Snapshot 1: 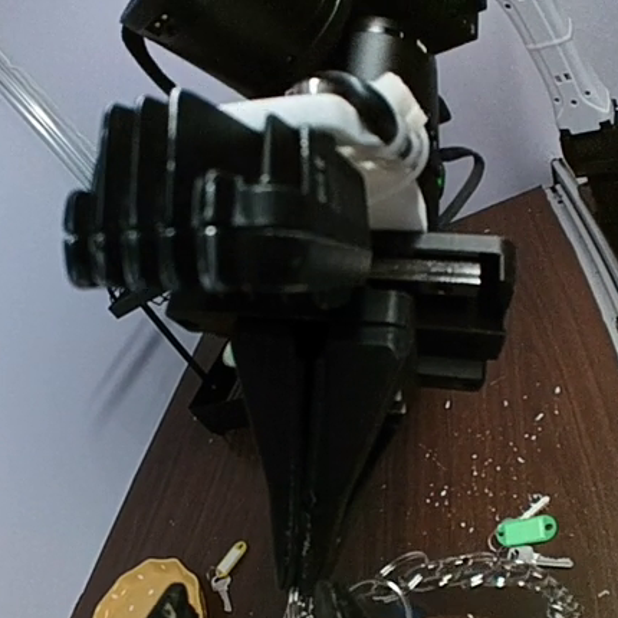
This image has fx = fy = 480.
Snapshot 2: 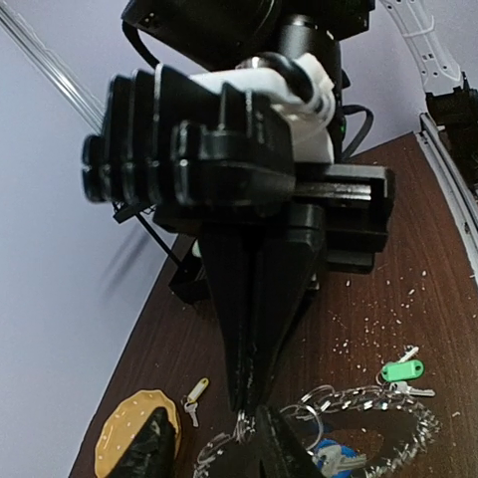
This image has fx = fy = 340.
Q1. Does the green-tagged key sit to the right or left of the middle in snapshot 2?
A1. right

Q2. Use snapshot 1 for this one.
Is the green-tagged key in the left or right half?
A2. right

